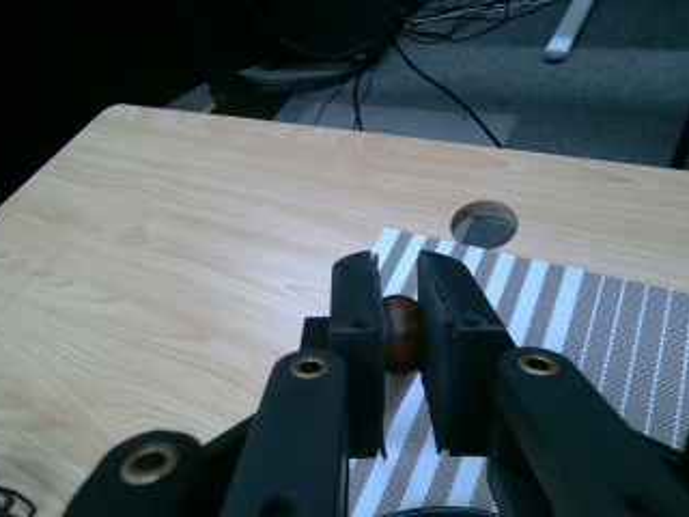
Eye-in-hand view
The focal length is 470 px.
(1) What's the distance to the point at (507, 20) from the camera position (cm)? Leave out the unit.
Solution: 166.8
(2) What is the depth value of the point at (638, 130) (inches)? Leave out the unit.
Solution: 47.4
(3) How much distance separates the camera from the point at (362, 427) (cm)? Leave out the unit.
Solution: 7.9
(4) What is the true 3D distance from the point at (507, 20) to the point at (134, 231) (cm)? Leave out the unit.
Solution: 166.6
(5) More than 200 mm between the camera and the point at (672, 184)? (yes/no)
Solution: Yes
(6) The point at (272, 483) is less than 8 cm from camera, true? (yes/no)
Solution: Yes
